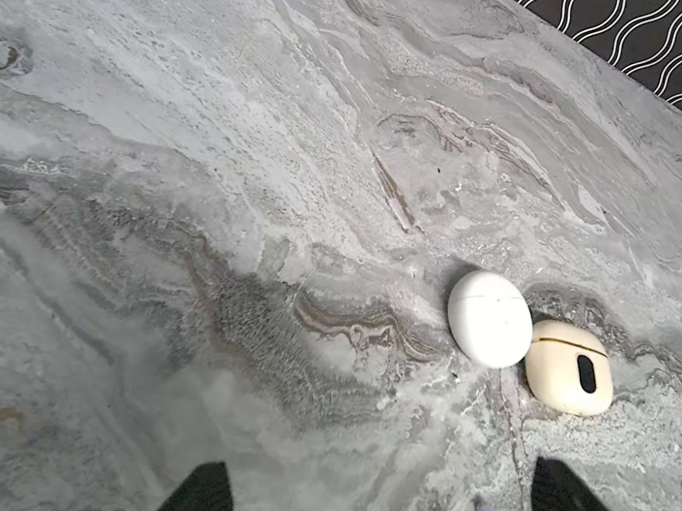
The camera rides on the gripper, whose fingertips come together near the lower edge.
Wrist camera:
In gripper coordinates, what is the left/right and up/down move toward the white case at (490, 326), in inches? Right 2.2 inches, then down 2.4 inches.
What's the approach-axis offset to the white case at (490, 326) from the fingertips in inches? 5.1 inches.
